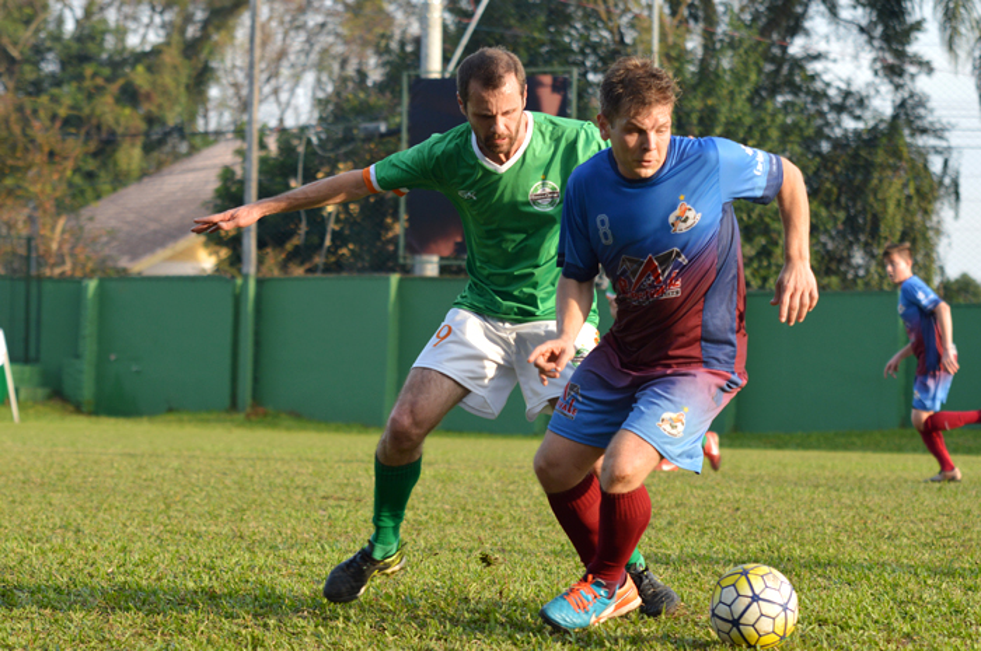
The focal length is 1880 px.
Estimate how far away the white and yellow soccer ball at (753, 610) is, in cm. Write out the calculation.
Edges: (709, 605), (798, 605)
Actual size ≈ 29.0 cm
Size in the image = 798 − 709 = 89 px
Depth = focal length × actual size ÷ size in the image = 1880 × 29.0 ÷ 89 = 612.6 cm
